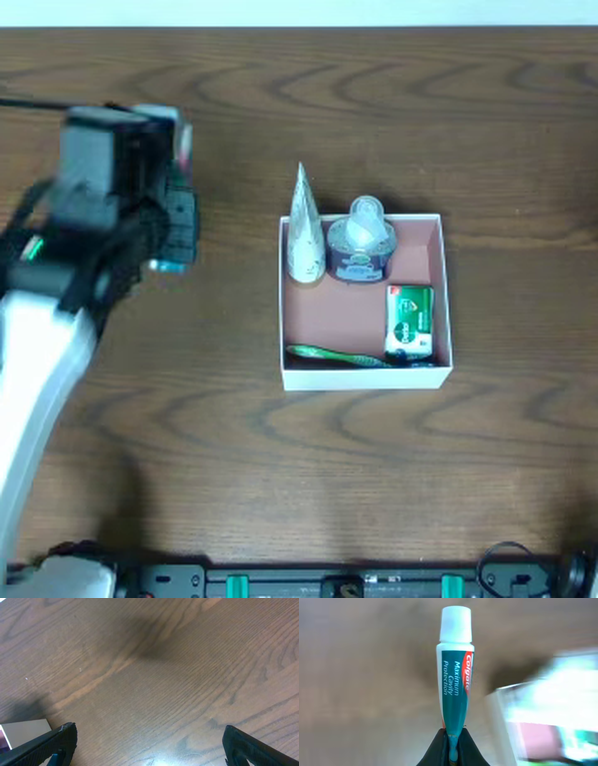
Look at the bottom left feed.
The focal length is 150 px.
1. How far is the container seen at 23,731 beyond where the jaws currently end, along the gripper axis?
128 mm
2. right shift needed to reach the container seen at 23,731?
no
